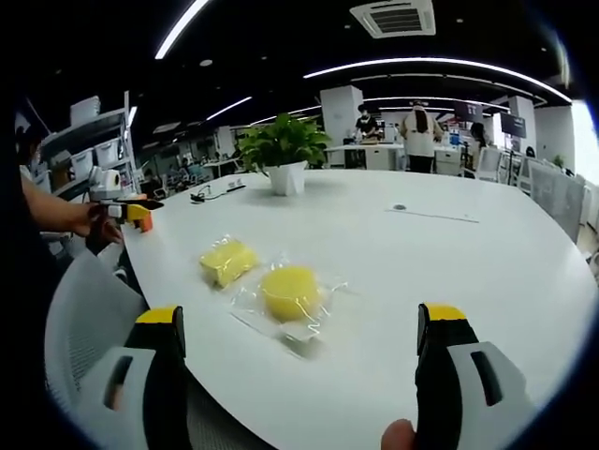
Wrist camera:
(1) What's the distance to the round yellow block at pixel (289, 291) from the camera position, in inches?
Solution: Approx. 9.6 inches
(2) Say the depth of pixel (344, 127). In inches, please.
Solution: Approx. 207.3 inches
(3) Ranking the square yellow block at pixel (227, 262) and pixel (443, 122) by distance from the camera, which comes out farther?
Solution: Pixel (443, 122)
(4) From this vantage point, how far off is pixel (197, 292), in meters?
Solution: Approx. 0.311 meters
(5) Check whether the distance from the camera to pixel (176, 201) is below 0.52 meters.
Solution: No
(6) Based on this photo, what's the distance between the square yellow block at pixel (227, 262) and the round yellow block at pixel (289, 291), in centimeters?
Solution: Approx. 14.3 centimeters
